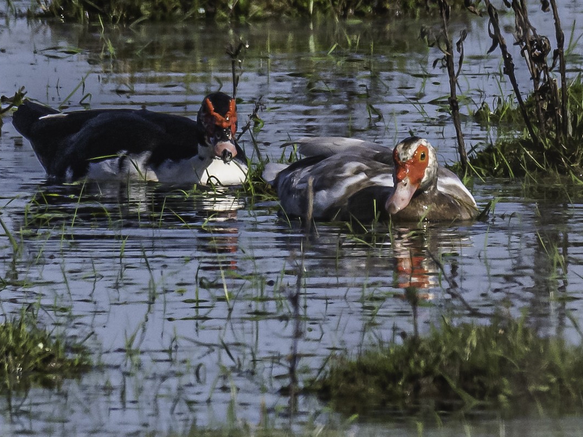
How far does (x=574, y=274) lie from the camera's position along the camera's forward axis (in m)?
13.3

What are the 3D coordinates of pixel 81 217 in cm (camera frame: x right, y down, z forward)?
(-132, -1, 1708)

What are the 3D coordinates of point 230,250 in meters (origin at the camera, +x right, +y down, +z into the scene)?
(-0.33, 0.17, 14.83)

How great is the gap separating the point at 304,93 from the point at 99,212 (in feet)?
30.2

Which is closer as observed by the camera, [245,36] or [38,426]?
[38,426]

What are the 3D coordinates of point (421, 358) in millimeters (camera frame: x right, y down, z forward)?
(462, 496, 9647)

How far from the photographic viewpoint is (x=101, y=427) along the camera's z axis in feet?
29.4

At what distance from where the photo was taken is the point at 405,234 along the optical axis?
52.4ft

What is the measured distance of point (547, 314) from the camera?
11.5m

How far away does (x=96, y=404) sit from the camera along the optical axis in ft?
30.9

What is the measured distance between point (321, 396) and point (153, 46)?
23.6m

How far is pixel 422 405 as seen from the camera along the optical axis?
9.40 m

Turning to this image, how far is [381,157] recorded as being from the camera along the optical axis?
710 inches

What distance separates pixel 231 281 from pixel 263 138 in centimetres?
948

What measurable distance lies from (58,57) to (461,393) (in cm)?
2170

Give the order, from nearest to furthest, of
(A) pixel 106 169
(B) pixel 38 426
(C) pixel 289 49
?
1. (B) pixel 38 426
2. (A) pixel 106 169
3. (C) pixel 289 49

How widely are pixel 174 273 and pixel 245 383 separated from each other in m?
3.61

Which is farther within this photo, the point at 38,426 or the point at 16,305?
the point at 16,305

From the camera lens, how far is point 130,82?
2816 centimetres

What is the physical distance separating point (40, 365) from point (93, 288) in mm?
2627

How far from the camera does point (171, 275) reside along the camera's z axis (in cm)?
1339

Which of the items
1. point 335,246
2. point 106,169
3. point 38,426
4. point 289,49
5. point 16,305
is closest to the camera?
point 38,426

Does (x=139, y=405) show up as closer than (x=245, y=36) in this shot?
Yes
